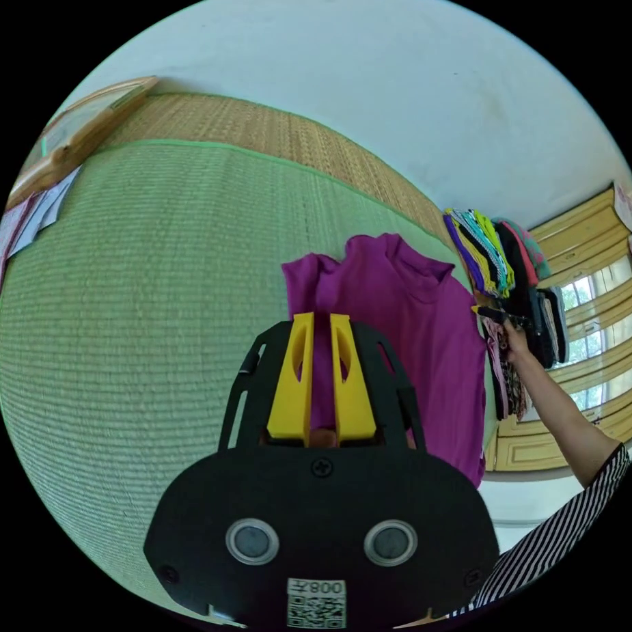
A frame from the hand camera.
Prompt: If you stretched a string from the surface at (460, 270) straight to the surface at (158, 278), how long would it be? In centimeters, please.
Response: About 78.3 cm apart.

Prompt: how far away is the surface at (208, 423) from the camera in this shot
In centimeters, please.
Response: 13.2 cm, roughly.

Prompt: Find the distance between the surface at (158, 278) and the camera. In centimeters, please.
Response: It's about 14.0 cm away.

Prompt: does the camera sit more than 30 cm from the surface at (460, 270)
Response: yep

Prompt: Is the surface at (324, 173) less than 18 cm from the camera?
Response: nope

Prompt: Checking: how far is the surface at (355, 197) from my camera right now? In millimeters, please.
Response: The depth is 325 mm.

